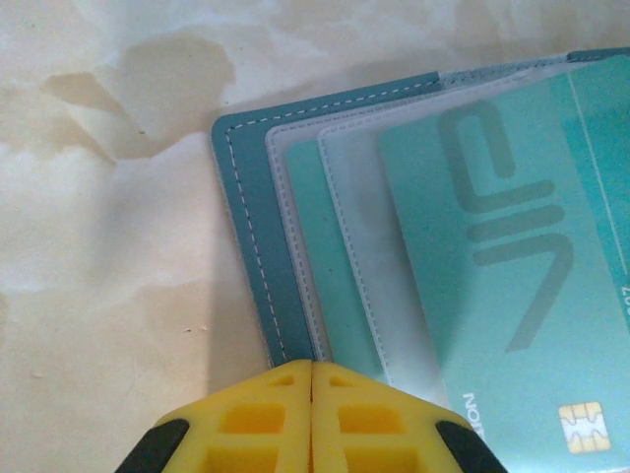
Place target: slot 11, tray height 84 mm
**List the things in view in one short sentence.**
A teal card holder with cards in it, a beige marbled surface and a yellow gripper with dark sides are in view.

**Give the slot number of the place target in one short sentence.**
The place target is slot 11.

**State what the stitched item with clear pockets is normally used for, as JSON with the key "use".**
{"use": "holding and protecting cards"}

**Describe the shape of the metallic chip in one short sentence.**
It is roughly a square with rounded corners.

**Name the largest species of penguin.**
The emperor penguin

**Please verify whether the lens is less than 4 cm from the teal credit card seen at (x=512, y=246). (Y/N)**
N.

